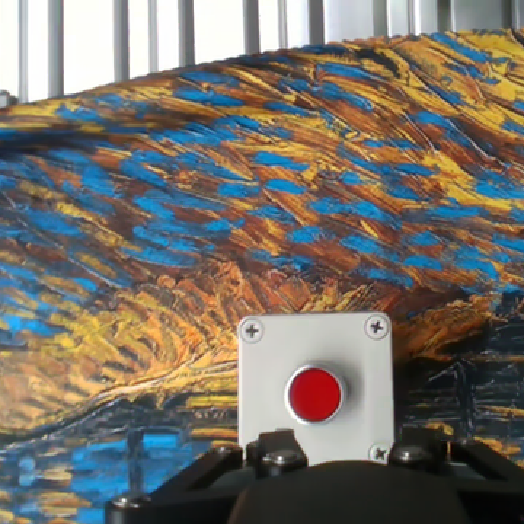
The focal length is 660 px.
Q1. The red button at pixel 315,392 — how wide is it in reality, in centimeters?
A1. 2.4

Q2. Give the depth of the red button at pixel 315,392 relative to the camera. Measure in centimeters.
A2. 29.7

